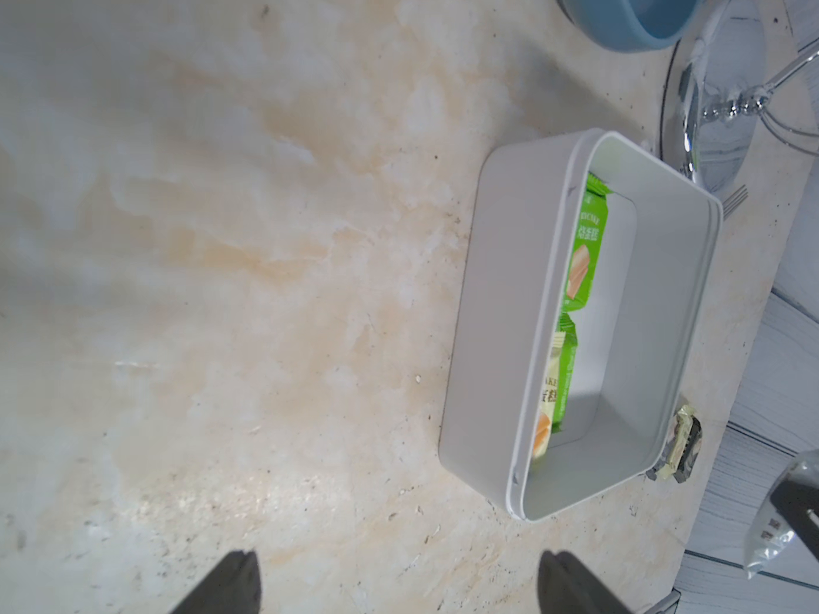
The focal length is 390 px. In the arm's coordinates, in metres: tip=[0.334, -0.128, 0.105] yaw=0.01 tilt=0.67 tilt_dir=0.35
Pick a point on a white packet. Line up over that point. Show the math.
White packet: at (811, 469)
Where the gripper would land: (253, 414)
Gap right in the image ≈ 0.253 m
Gap up in the image ≈ -0.052 m
Image right, in the arm's axes = (cos(yaw), sin(yaw)) = (cos(0.01), sin(0.01)) = (1.000, 0.010)
Image up, in the arm's axes = (-sin(yaw), cos(yaw)) = (-0.010, 1.000)
Move = gap right · image right + gap up · image up = 0.253 · (1.000, 0.010) + (-0.052) · (-0.010, 1.000) = (0.254, -0.049) m
Target = tip + move = (0.334, -0.128) + (0.254, -0.049) = (0.588, -0.177) m
Distance to move = √(0.254² + (-0.049)²) = 0.259 m
Lined up already (within 0.02 m)? 0.259 ≥ 0.02, so no
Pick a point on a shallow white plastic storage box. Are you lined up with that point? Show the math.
Shallow white plastic storage box: at (634, 322)
Where the gripper would land: (253, 414)
Gap right in the image ≈ 0.277 m
Gap up in the image ≈ 0.002 m
Image right, in the arm's axes = (cos(yaw), sin(yaw)) = (cos(0.01), sin(0.01)) = (1.000, 0.010)
Image up, in the arm's axes = (-sin(yaw), cos(yaw)) = (-0.010, 1.000)
Move = gap right · image right + gap up · image up = 0.277 · (1.000, 0.010) + 0.002 · (-0.010, 1.000) = (0.277, 0.005) m
Target = tip + move = (0.334, -0.128) + (0.277, 0.005) = (0.611, -0.123) m
Distance to move = √(0.277² + 0.005²) = 0.277 m
Lined up (within 0.02 m)? 0.277 ≥ 0.02, so no
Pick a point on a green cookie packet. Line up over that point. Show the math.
Green cookie packet: at (595, 207)
Where the gripper would land: (253, 414)
Gap right in the image ≈ 0.204 m
Gap up in the image ≈ 0.079 m
Image right, in the arm's axes = (cos(yaw), sin(yaw)) = (cos(0.01), sin(0.01)) = (1.000, 0.010)
Image up, in the arm's axes = (-sin(yaw), cos(yaw)) = (-0.010, 1.000)
Move = gap right · image right + gap up · image up = 0.204 · (1.000, 0.010) + 0.079 · (-0.010, 1.000) = (0.203, 0.081) m
Target = tip + move = (0.334, -0.128) + (0.203, 0.081) = (0.537, -0.047) m
Distance to move = √(0.203² + 0.081²) = 0.219 m
Lined up already (within 0.02 m)? 0.219 ≥ 0.02, so no
